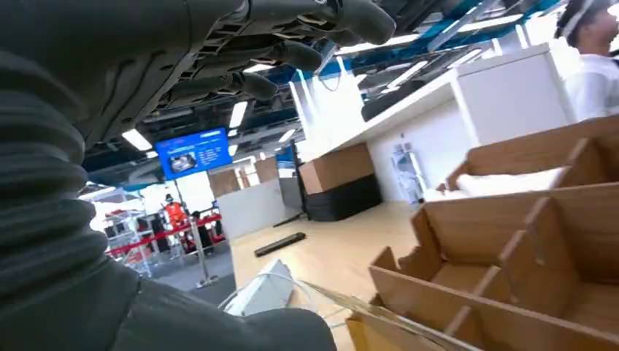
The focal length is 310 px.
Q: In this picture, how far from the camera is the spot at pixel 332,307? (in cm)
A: Estimated at 38.0 cm.
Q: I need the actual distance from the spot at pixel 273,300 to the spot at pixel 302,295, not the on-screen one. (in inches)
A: ~2.9 in
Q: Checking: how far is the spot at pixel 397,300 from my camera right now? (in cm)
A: It's roughly 20.6 cm from the lens.
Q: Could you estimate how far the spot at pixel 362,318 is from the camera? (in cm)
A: Looks like 21.3 cm.
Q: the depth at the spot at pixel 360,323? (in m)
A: It's about 0.214 m away.
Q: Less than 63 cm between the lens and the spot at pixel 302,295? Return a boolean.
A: true
